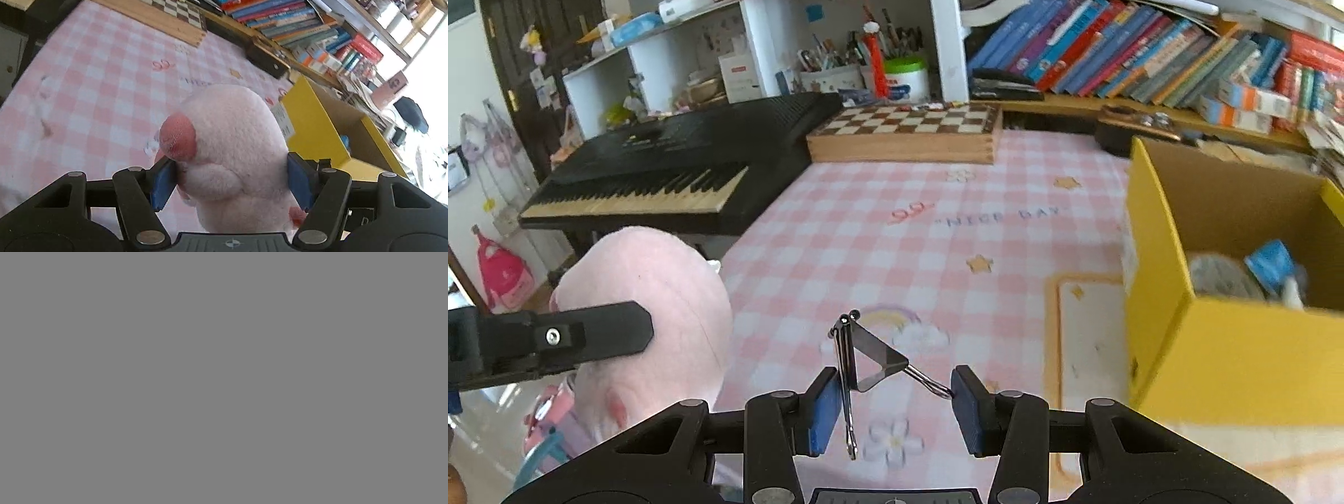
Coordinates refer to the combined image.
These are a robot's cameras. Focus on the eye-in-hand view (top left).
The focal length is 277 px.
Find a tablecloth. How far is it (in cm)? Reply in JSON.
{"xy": [93, 75], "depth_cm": 35.9}
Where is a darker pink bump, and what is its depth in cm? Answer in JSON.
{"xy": [178, 139], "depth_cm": 11.8}
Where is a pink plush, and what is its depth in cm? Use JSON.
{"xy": [237, 141], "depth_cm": 12.5}
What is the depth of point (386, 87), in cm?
90.9
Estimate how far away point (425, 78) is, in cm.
150.9
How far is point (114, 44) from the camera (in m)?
0.447
